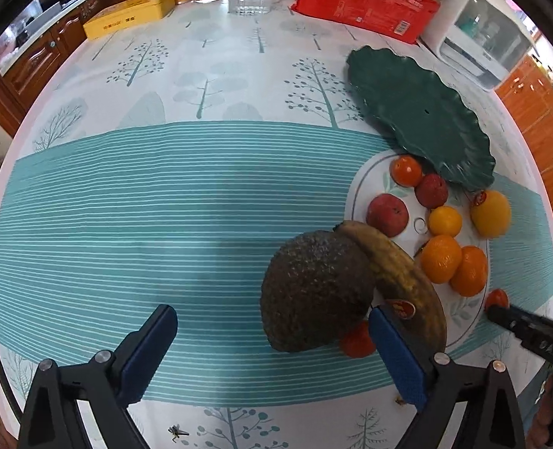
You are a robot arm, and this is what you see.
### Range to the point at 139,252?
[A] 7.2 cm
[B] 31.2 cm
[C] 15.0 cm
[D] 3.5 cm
[C]

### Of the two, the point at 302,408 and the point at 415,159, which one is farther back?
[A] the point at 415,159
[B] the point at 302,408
[A]

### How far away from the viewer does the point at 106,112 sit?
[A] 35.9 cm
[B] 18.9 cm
[B]

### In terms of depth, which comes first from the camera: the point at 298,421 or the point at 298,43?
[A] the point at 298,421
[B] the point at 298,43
[A]

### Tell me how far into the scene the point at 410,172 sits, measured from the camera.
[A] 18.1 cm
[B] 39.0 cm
[A]

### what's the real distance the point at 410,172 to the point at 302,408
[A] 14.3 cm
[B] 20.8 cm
[B]

